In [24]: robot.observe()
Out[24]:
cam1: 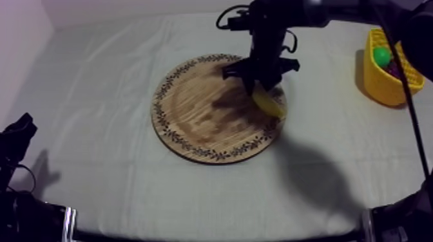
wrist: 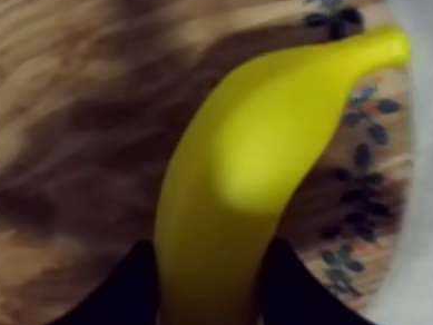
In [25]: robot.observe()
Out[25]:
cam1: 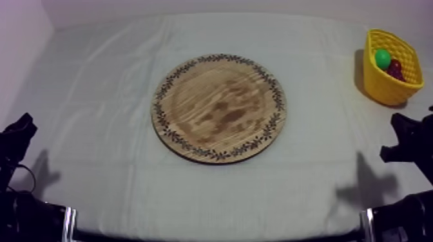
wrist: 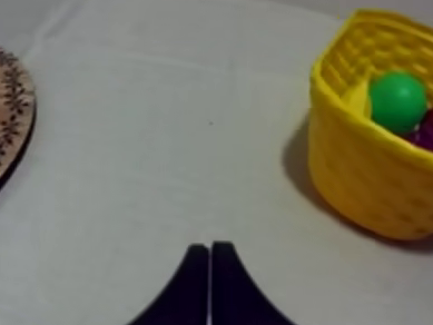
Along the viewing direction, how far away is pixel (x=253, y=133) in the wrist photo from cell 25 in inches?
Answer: 15.7 inches
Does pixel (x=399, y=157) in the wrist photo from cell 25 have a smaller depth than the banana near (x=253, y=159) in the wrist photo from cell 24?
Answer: no
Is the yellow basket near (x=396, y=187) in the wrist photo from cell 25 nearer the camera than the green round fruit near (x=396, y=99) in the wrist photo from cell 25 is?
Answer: yes
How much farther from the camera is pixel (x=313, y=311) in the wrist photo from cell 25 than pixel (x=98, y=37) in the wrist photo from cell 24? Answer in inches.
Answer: 5.7 inches
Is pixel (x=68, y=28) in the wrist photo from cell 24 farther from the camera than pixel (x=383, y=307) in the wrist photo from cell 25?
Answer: no
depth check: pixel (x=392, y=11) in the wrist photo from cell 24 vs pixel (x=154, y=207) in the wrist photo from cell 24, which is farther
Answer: pixel (x=154, y=207) in the wrist photo from cell 24
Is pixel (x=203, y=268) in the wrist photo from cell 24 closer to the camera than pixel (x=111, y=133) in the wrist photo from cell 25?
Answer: yes
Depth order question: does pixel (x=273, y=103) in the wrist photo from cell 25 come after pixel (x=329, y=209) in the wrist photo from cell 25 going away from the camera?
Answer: yes
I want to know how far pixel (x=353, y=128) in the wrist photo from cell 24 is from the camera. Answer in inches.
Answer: 5.6 inches
